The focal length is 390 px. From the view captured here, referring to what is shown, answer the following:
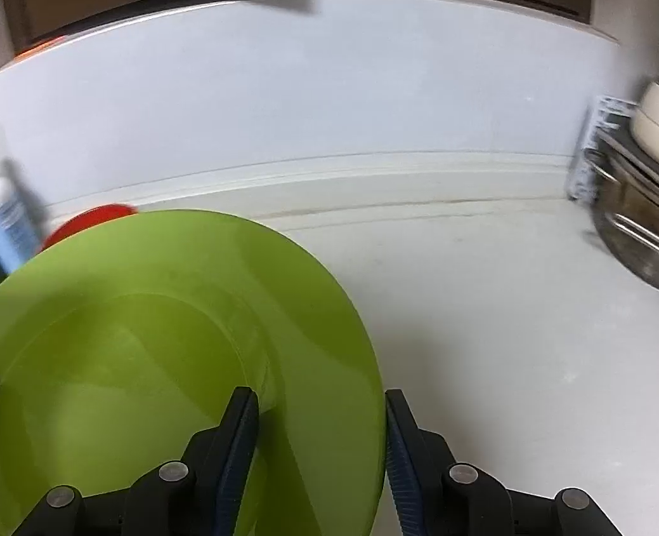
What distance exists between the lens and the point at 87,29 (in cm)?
26.3

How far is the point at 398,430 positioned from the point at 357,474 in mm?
15

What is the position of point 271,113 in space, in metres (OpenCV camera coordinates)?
(-0.053, -0.142, 0.339)

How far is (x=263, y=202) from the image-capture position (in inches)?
15.18

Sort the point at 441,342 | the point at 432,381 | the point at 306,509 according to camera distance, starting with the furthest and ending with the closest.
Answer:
the point at 441,342 > the point at 432,381 > the point at 306,509

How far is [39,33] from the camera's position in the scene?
26.4 cm

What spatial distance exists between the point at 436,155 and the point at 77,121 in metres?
0.364

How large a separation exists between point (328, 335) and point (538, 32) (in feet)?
1.265

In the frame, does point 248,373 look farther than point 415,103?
No

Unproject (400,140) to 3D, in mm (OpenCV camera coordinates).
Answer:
(72, -129, 377)

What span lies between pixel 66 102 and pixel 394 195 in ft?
1.130

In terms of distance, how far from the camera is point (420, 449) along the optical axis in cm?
8.2

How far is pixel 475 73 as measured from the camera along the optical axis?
1.094ft

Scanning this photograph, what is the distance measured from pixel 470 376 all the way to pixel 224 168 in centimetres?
28.9

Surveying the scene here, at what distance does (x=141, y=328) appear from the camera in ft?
0.474

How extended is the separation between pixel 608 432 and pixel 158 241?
0.306 m

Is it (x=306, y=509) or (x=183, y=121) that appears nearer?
(x=306, y=509)

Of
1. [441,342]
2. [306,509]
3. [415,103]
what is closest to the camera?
[306,509]

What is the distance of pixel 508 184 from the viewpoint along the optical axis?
0.413 meters

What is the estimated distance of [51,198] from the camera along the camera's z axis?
34.3cm

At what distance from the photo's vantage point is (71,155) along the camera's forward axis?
319mm

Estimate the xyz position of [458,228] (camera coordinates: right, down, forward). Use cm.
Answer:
(13.1, -4.1, 38.2)

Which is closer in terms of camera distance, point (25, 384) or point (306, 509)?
point (306, 509)
